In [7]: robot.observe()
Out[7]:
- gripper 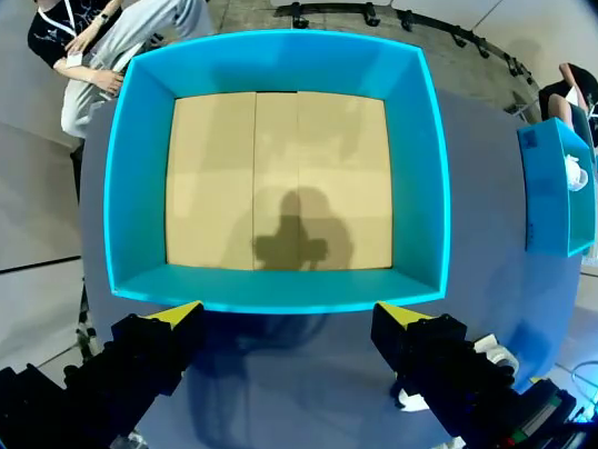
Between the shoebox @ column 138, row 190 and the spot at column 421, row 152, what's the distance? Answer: 361 mm.
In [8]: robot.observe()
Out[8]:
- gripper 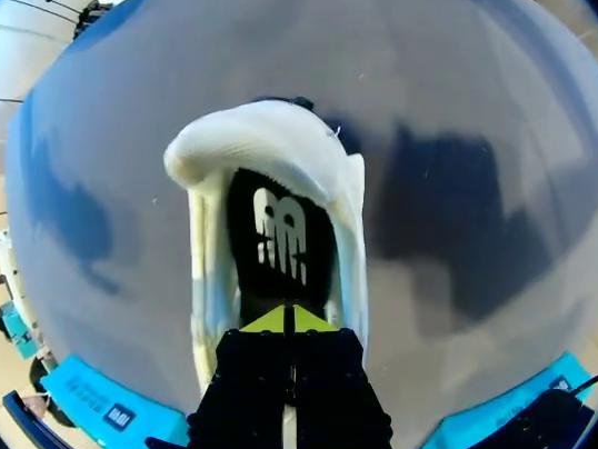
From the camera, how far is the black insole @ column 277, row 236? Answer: 129 mm.
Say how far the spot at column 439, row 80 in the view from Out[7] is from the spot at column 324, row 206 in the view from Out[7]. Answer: 1495 mm.
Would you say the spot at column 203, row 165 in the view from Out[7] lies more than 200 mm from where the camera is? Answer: Yes.
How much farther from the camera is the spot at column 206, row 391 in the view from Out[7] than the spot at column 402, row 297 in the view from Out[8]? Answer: 171 mm.
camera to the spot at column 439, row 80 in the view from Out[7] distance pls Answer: 1122 mm.
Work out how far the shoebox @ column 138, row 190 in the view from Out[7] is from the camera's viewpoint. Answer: 254 mm.
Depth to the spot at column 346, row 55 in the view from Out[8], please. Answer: 143 mm.
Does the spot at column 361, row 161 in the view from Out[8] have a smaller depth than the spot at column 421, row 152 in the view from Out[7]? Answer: Yes.
